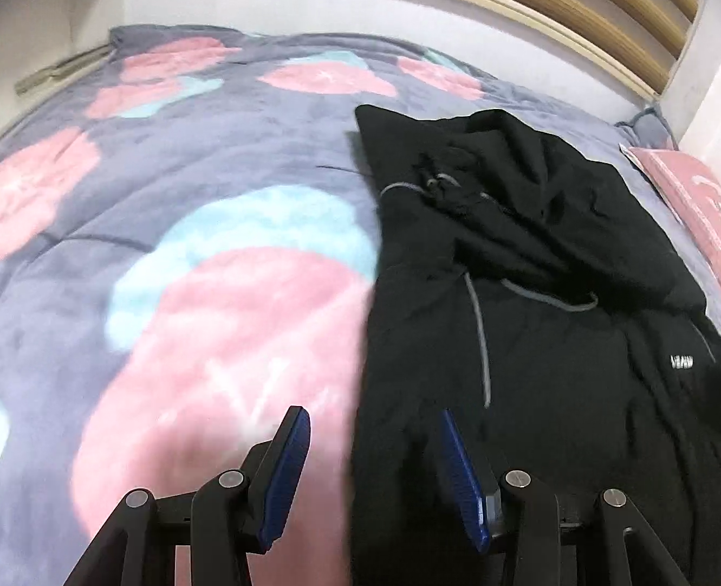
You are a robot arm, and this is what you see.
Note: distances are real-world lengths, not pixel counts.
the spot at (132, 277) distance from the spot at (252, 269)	86 mm.
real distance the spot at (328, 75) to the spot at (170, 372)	553 mm.
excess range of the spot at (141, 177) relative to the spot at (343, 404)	103 mm.
